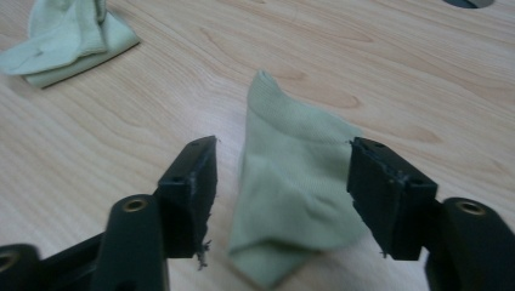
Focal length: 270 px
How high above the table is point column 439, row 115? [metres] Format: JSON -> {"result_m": 0.000}
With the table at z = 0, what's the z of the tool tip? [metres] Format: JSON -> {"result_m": 0.037}
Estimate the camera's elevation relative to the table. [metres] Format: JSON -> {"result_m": 0.138}
